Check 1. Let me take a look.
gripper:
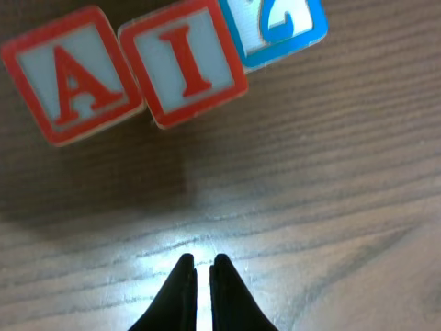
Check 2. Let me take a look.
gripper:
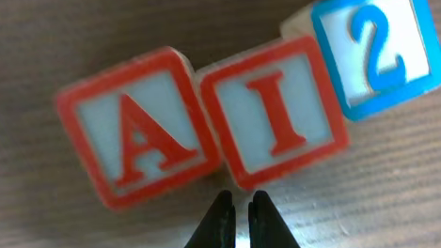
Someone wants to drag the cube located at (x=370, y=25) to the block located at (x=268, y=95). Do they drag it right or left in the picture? left
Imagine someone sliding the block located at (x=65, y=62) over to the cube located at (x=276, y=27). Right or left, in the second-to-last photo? right
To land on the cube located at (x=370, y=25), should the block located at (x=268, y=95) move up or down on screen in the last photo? up
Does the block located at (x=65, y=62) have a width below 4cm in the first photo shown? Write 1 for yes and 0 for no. 1
